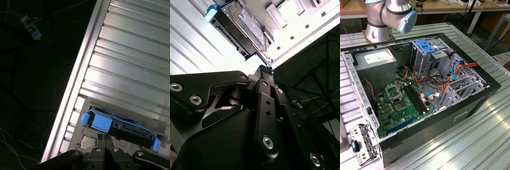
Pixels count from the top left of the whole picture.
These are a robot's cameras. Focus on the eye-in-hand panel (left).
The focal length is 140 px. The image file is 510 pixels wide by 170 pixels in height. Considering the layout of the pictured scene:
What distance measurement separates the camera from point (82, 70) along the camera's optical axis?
0.37m

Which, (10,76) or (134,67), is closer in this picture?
(134,67)

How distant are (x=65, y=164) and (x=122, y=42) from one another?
1.118ft

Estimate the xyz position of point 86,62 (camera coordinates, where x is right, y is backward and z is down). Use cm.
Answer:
(0.4, -37.3, -5.9)

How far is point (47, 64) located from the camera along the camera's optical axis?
1244mm

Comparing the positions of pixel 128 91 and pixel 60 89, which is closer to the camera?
pixel 128 91

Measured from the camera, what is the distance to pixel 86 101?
0.36 metres

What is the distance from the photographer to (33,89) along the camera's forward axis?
4.079 feet

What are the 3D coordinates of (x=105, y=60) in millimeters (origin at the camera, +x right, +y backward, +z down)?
(53, -370, -64)

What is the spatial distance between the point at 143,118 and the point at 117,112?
66 millimetres

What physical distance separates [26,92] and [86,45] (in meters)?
1.02

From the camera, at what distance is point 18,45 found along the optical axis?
1265mm

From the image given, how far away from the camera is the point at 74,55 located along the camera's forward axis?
4.034 ft

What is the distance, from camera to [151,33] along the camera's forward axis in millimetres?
363

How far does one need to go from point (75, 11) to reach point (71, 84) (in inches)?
43.36

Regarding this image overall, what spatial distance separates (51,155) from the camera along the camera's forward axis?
368mm
